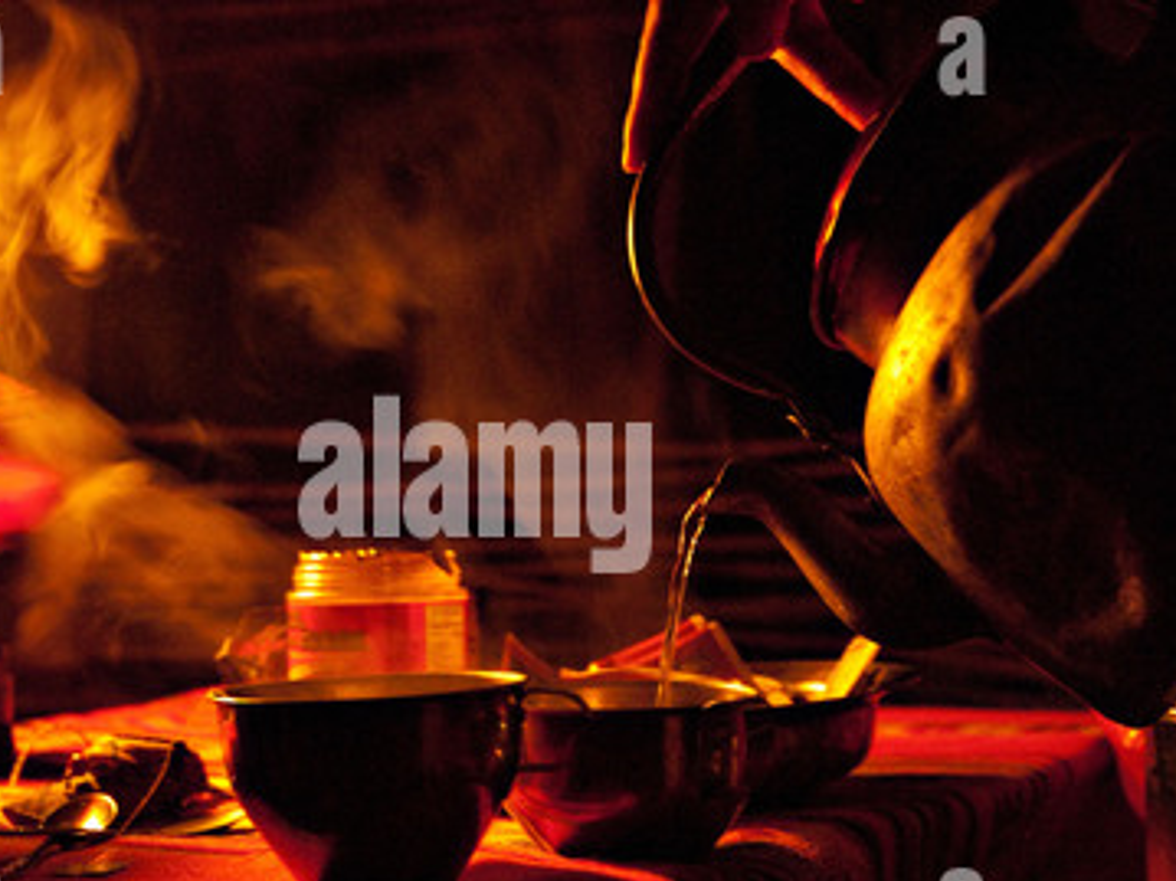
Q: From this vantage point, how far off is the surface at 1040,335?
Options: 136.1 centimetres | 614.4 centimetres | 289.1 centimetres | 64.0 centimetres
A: 64.0 centimetres
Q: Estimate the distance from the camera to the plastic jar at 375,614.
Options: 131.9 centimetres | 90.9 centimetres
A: 90.9 centimetres
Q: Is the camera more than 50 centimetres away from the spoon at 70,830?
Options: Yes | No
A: Yes
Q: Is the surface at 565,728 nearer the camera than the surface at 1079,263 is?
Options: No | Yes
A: No
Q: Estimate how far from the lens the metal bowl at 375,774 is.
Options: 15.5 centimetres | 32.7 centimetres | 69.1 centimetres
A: 69.1 centimetres
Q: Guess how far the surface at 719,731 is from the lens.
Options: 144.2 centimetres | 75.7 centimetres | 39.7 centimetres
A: 75.7 centimetres
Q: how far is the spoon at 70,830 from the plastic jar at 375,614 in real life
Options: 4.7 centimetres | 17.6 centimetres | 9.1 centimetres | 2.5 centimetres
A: 17.6 centimetres
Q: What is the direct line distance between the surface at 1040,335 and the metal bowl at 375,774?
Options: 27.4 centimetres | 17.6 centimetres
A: 27.4 centimetres
